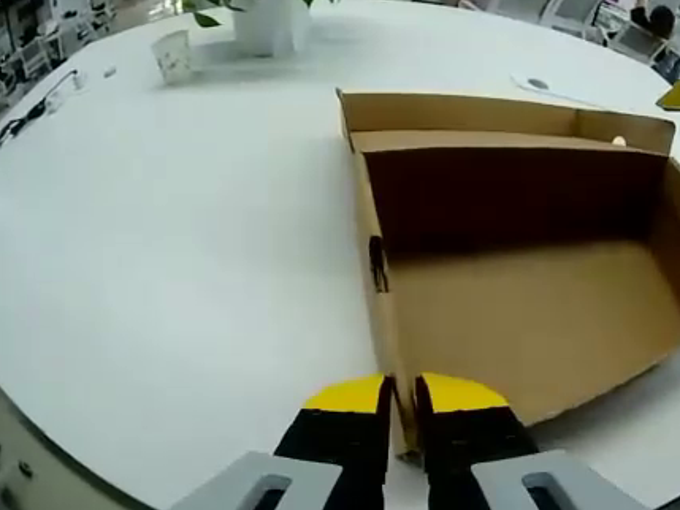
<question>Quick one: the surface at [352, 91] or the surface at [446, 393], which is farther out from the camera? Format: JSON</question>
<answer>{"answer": "surface at [352, 91]"}</answer>
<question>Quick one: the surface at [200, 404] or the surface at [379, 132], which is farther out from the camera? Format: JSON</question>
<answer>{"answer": "surface at [379, 132]"}</answer>
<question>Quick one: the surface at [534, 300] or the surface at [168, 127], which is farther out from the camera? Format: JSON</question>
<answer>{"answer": "surface at [168, 127]"}</answer>
